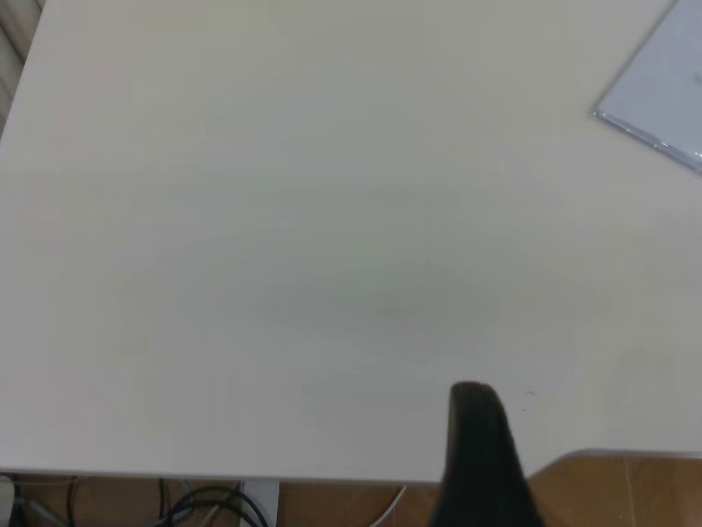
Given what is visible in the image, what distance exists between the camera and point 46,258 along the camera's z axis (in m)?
0.505

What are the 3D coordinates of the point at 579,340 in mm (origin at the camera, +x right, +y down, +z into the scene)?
(157, 53, 479)

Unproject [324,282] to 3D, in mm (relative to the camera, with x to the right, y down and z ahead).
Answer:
(-19, 13, 496)

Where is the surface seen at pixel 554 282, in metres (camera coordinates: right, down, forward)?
(0.145, 0.013, 0.498)

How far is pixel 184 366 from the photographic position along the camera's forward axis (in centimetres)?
46.8

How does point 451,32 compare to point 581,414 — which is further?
point 451,32

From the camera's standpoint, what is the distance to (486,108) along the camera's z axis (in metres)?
0.565

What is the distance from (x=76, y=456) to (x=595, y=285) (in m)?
0.365

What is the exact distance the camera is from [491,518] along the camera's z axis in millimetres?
84

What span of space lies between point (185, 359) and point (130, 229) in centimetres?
11.1

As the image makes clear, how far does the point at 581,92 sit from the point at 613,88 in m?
0.026

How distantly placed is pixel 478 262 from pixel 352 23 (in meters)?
0.247

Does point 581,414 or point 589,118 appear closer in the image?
point 581,414

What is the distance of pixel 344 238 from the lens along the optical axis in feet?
1.680

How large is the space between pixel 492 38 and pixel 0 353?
0.452 meters

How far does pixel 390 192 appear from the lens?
0.530 m

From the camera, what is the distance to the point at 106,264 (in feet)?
1.646

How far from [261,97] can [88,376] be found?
25.5cm

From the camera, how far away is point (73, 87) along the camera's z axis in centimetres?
57.5

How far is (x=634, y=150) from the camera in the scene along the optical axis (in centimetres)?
54.7
